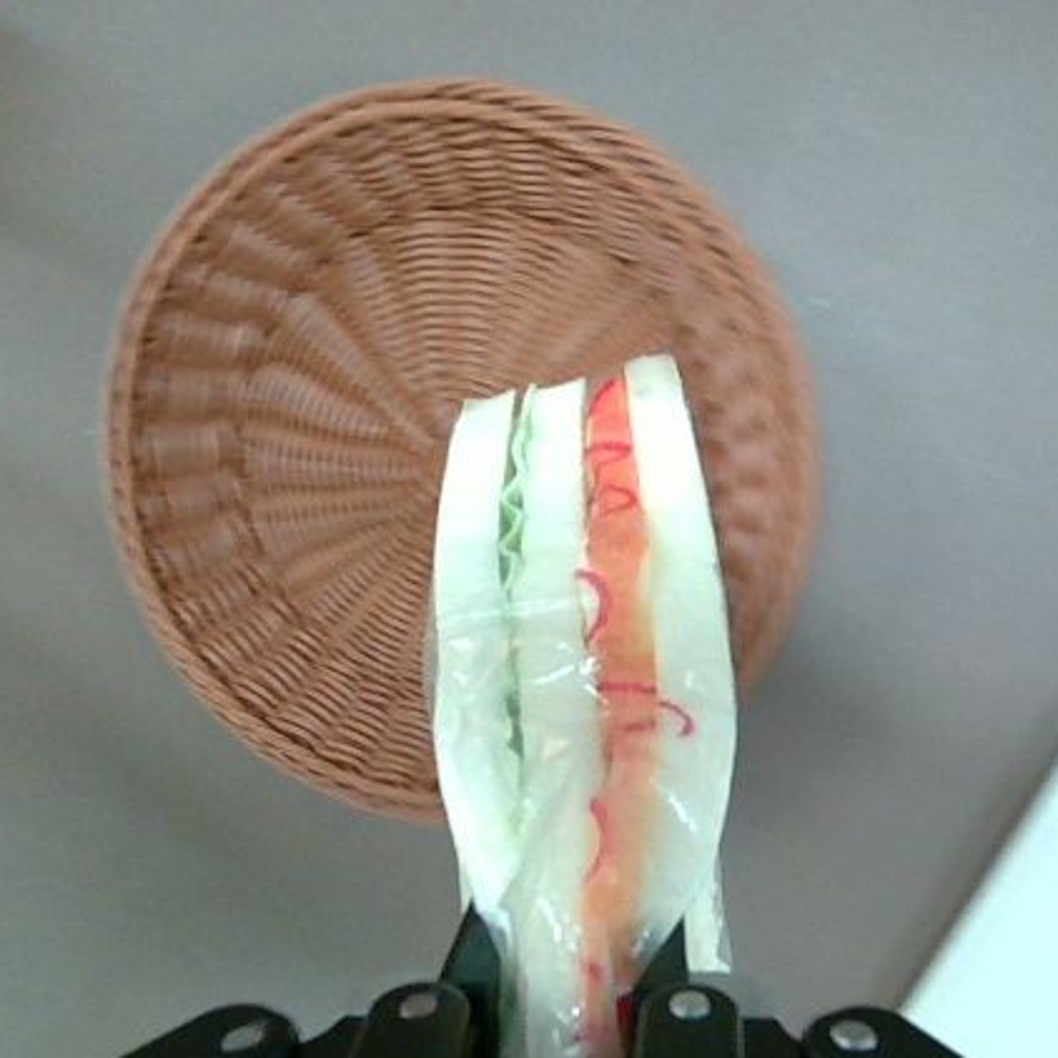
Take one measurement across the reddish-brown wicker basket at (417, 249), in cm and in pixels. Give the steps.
Physical size ≈ 28.6 cm
Edges: (128, 568), (770, 291)
Size in the image = √((770 - 128)² + (568 - 291)²) = 699 px
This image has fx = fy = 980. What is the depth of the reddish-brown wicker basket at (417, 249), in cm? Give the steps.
Depth = focal length × physical size / size in the image = 980 × 28.6 / 699 = 40.1 cm
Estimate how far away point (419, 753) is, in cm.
43.1
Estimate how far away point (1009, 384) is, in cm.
40.6
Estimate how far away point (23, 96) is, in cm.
43.1
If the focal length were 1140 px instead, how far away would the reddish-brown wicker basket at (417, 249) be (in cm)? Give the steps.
Depth = focal length × physical size / size in the image = 1140 × 28.6 / 699 = 46.6 cm
